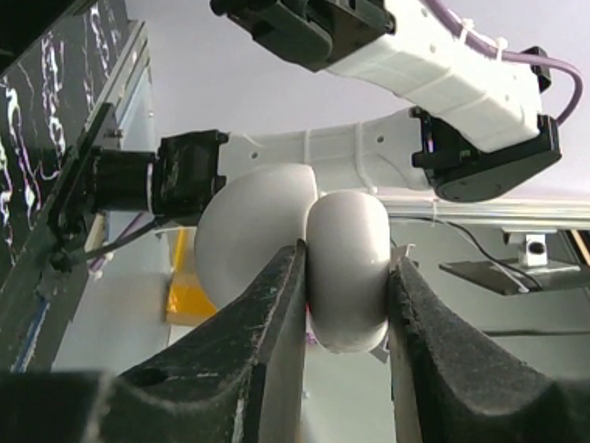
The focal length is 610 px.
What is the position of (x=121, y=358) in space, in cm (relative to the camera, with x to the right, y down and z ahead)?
(-21.4, 16.9, 79.4)

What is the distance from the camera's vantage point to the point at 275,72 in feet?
2.804

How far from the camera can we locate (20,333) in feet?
1.589

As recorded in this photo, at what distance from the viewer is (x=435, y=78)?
0.373 m

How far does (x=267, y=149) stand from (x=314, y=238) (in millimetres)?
426

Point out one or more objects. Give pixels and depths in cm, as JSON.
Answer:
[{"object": "case", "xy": [350, 265], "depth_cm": 13.8}]

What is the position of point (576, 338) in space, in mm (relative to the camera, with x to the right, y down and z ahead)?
(1472, 610, 3084)

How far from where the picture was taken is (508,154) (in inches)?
17.65

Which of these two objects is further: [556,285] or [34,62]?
[556,285]

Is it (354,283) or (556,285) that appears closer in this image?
(354,283)

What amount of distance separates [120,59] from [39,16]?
55.3cm

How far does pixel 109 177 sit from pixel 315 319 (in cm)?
50.1

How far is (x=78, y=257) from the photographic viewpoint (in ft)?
1.891

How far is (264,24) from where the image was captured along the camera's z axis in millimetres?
297

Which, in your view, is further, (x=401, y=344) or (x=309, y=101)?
(x=309, y=101)

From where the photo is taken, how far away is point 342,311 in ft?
0.460

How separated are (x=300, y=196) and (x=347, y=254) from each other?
0.025 metres

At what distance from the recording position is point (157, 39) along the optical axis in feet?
2.715
